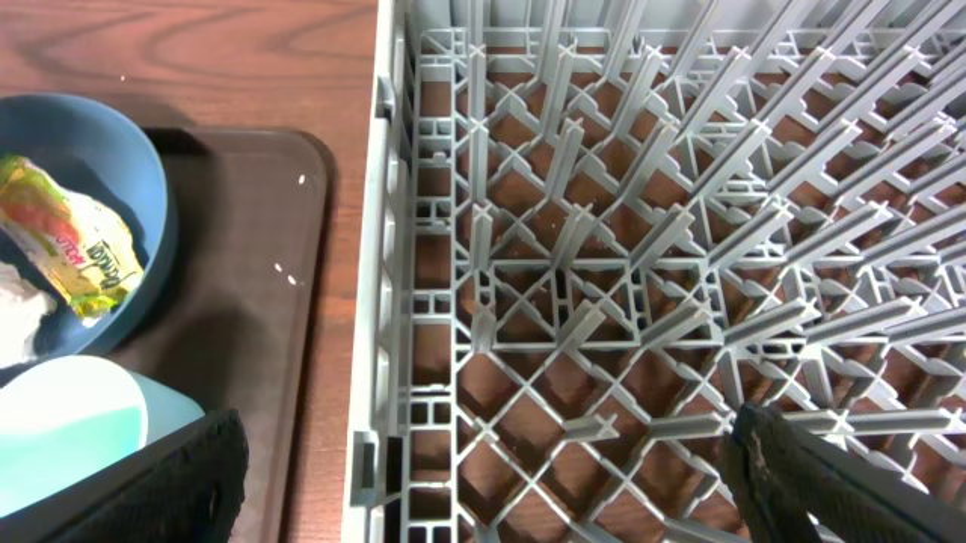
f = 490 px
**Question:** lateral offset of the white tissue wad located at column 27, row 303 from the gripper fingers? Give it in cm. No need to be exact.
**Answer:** left: 27 centimetres

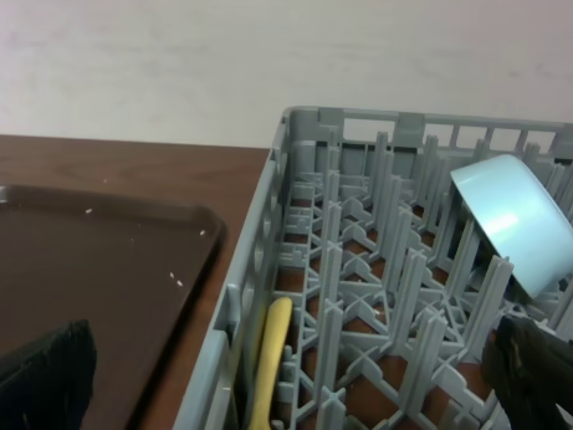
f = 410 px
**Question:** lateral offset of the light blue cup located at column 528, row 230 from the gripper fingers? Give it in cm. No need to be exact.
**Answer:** right: 17 centimetres

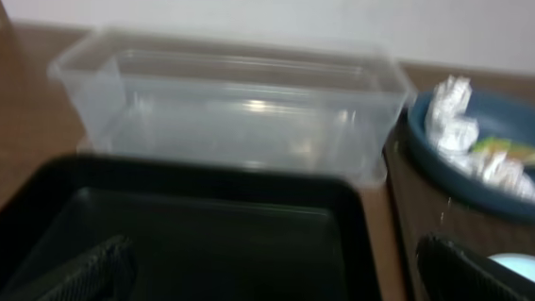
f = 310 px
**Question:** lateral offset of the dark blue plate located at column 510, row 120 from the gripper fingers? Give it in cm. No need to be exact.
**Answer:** right: 31 centimetres

